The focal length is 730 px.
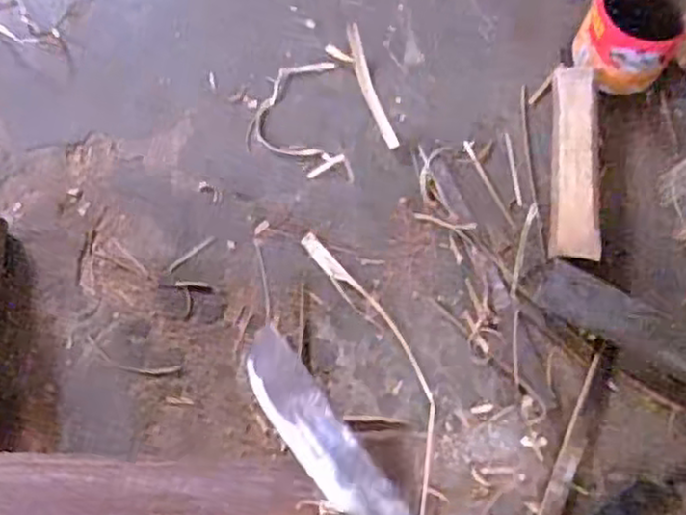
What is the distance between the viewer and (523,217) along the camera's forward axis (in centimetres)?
110.1

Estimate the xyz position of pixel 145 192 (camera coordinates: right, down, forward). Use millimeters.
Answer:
(-315, -103, 1154)

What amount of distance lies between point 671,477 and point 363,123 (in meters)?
0.68

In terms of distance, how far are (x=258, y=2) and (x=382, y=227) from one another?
0.45 meters

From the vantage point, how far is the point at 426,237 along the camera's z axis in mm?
1111

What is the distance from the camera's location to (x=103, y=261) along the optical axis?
44.00 inches

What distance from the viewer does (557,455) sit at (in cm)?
100.9

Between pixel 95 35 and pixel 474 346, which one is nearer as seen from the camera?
pixel 474 346

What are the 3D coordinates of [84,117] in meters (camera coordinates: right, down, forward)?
(-0.423, -0.229, 1.187)

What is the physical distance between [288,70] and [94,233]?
1.332ft

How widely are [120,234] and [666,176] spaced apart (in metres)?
0.85

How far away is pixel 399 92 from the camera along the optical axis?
1169 mm

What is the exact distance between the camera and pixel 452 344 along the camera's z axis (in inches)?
41.94

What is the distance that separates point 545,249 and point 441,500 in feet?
1.29

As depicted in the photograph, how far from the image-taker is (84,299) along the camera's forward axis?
3.593 feet

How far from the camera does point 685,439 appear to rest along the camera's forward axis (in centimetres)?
101.9

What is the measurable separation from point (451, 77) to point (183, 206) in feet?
1.58

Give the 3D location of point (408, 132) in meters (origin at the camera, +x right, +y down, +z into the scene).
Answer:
(0.103, -0.198, 1.150)

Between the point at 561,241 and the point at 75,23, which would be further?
the point at 75,23

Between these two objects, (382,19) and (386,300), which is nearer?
(386,300)

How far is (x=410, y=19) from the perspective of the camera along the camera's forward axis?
121.3 cm
